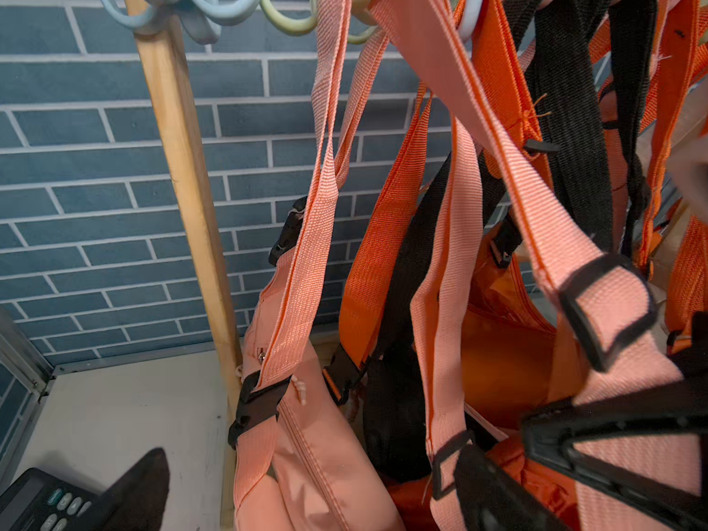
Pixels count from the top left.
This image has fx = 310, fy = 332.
Input: What is the projected distance from the fingertips to the rack post along the approach direction? Roughly is fine. Write numbers in words.
Output: One hundred thirty-seven millimetres.
Input: how far left-right is the rack post relative to the hand
Roughly is fine. Write numbers in words.
Output: Left: eighty-one millimetres.
